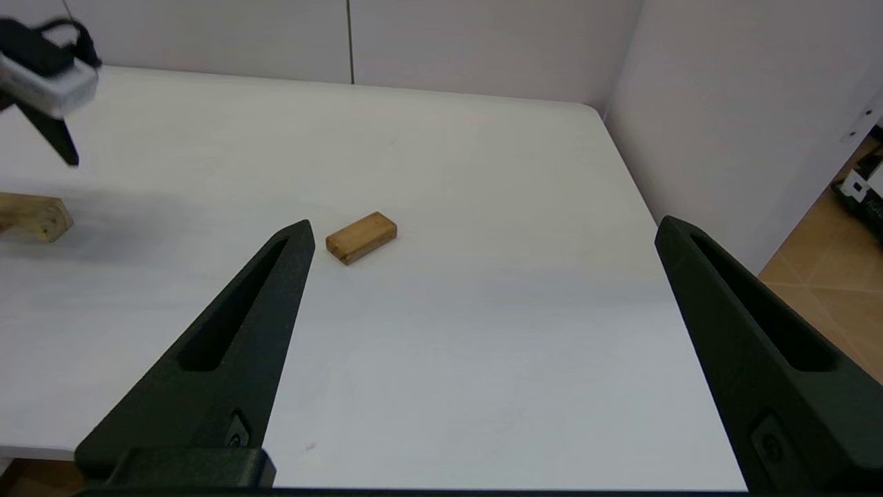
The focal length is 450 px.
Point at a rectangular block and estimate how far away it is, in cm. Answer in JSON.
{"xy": [372, 230], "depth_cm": 40.1}
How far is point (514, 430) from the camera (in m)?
0.28
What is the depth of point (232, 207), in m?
0.44
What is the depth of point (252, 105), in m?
0.62
